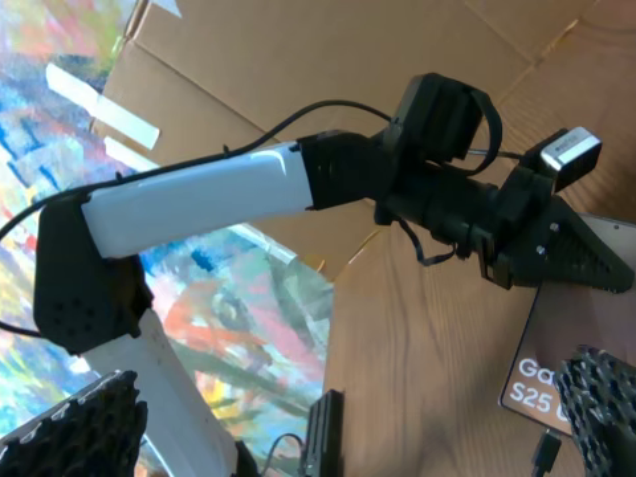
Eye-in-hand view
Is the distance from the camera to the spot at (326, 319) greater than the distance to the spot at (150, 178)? Yes.
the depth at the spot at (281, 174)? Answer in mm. 342mm.
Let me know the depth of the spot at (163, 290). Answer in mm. 1103mm.
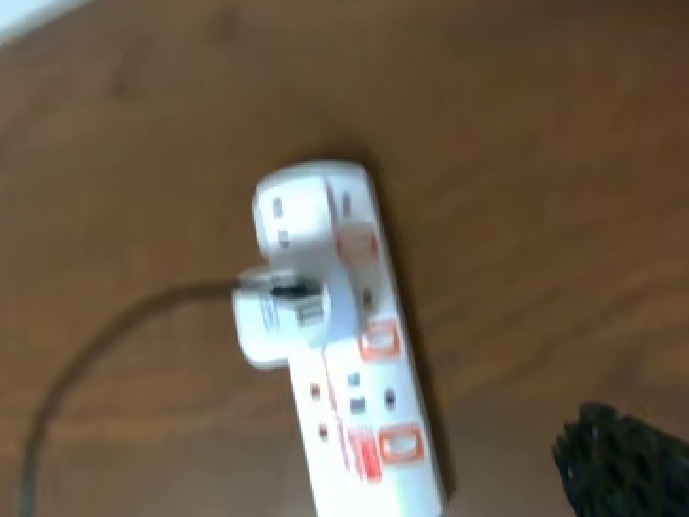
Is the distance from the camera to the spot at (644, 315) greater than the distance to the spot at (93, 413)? No.
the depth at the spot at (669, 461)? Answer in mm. 81mm.
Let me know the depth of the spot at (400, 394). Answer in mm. 332mm.
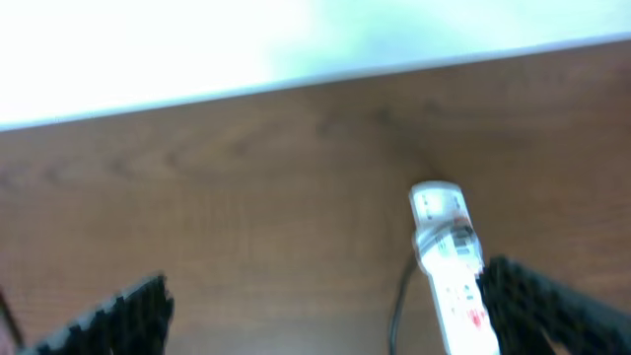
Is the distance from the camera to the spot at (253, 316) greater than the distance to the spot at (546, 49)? No.
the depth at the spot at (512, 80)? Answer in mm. 492mm.
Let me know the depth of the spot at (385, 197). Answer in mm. 447mm.
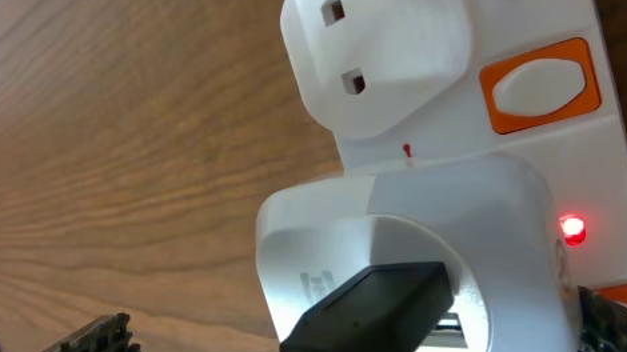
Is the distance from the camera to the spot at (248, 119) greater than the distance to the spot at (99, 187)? No.
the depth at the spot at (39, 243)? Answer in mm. 335mm.
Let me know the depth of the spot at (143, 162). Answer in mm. 226mm.
